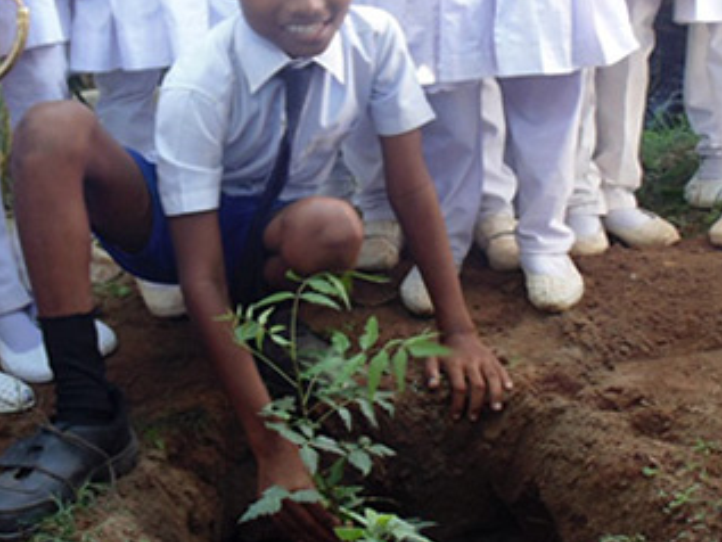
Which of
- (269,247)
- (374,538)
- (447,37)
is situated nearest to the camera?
(374,538)

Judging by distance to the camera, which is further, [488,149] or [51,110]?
[488,149]

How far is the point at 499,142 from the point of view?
3166 mm

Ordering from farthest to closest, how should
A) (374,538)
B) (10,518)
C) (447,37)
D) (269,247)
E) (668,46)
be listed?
1. (668,46)
2. (447,37)
3. (269,247)
4. (10,518)
5. (374,538)

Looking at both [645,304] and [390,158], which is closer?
[390,158]

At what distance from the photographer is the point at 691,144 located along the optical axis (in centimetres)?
402

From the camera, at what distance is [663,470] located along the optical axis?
2.14 m

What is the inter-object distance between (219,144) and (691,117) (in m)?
1.96

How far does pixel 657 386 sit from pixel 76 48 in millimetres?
1677

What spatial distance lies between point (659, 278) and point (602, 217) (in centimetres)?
41

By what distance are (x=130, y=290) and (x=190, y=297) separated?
3.72 feet

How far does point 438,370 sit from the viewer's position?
2.45 m

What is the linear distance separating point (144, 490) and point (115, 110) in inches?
46.0

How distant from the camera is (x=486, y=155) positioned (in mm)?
3129

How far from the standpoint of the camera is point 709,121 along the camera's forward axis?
3423mm

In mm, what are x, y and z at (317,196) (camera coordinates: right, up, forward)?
(-98, 166, 2290)

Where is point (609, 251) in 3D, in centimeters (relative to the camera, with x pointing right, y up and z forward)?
(72, 6, 311)

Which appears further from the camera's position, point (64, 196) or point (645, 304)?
point (645, 304)

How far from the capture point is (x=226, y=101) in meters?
2.16

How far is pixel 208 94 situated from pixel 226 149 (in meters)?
0.20

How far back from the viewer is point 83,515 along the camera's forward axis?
1994 mm

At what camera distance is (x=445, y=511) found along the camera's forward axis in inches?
101

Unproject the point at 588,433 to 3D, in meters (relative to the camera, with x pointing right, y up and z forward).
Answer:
(0.49, -0.35, 2.29)
